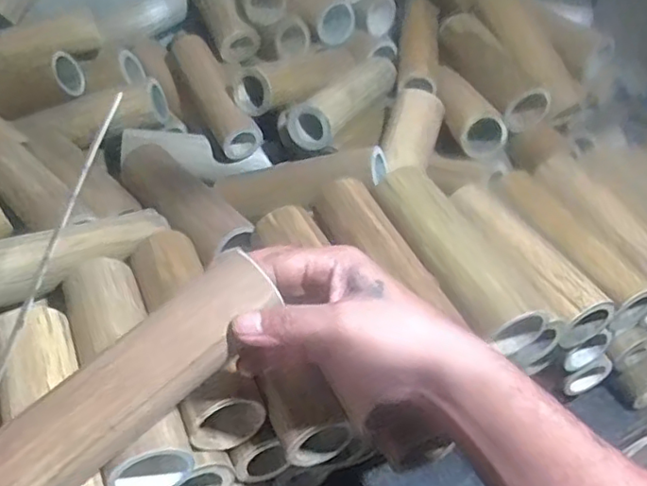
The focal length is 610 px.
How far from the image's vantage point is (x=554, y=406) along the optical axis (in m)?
0.337

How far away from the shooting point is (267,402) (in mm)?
419

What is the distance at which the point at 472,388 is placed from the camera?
33.8cm

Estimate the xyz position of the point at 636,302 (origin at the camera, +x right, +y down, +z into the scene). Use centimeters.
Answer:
(27.0, 5.1, 54.4)

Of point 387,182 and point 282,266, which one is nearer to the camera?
point 282,266

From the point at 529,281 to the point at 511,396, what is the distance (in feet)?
0.696

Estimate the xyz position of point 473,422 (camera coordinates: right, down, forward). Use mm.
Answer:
(83, 99, 344)

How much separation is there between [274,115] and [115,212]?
0.718 ft

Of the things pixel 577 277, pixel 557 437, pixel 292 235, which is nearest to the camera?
pixel 557 437

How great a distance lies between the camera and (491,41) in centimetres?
73.3

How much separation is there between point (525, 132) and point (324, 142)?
9.57 inches

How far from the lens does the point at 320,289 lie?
356 mm

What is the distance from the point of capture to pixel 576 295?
515 millimetres

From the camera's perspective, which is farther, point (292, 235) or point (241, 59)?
point (241, 59)

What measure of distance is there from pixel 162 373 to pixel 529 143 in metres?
0.534

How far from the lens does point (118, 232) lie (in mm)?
530

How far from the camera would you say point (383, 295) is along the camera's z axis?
0.341 m

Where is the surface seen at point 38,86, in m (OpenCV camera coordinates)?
(-0.344, -0.189, 0.728)

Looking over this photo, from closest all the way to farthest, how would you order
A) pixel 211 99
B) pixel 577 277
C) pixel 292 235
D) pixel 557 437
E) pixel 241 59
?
pixel 557 437 < pixel 292 235 < pixel 577 277 < pixel 211 99 < pixel 241 59

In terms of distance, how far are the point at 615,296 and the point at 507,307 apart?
14.1 cm

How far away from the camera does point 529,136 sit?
2.328 feet

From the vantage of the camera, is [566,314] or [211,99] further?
[211,99]

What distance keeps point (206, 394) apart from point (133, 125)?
0.403 metres
